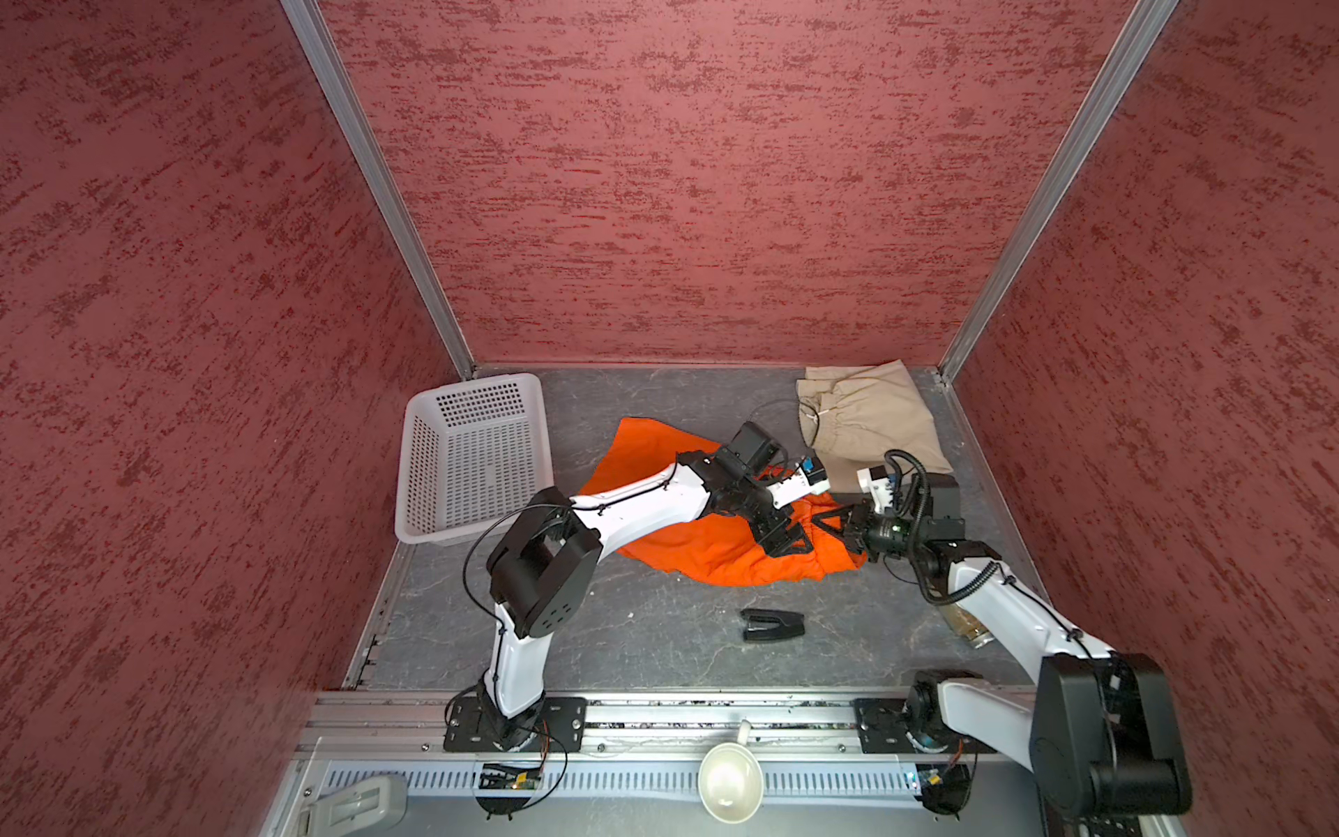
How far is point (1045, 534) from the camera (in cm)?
94.7
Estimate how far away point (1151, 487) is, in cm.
73.1
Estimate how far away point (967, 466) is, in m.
1.07
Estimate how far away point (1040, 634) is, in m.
0.49
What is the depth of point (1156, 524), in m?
0.73
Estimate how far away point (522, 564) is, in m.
0.51
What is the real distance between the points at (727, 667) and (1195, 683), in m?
0.63
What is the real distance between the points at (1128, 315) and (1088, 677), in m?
0.61
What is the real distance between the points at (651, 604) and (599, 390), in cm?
51.9
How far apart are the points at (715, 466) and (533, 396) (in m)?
0.54
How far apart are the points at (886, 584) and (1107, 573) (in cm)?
33.4
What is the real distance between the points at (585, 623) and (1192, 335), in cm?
98.4
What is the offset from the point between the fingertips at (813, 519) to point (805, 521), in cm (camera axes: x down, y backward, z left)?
0.3, 0.3, 1.4
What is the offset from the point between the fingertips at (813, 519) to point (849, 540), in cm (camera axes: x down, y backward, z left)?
1.4, 8.4, -3.2
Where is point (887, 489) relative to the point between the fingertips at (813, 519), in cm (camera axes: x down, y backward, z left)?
-5.4, 3.2, -11.1
